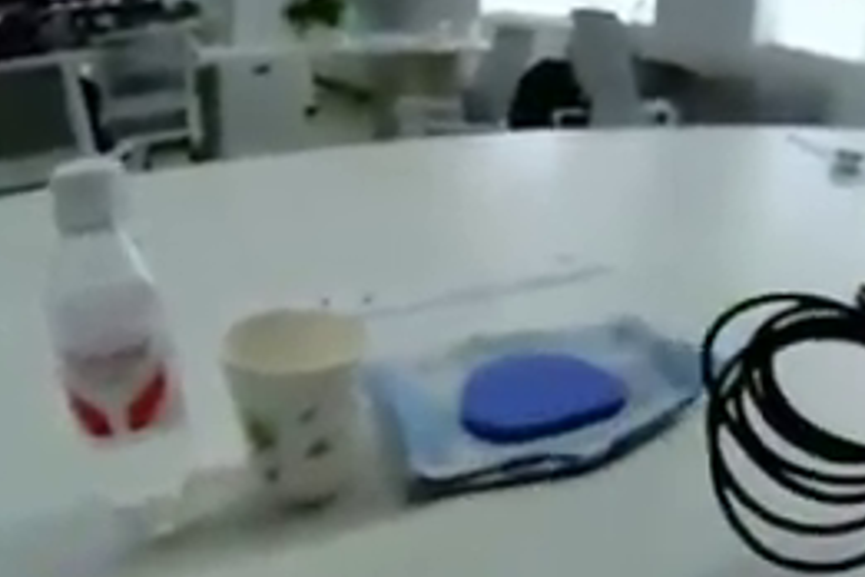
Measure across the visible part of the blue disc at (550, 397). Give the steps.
Actual size ≈ 10.1 cm
Opposite edges: (462, 397), (628, 397)
Size in the image = 628 − 462 = 166 px
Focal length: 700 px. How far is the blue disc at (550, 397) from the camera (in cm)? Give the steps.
Depth = focal length × actual size ÷ size in the image = 700 × 10.1 ÷ 166 = 42.6 cm
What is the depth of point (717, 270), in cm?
66.7
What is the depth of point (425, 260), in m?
0.64
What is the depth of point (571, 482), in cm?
36.5
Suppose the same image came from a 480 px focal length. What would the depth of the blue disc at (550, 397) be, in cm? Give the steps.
Depth = focal length × actual size ÷ size in the image = 480 × 10.1 ÷ 166 = 29.2 cm
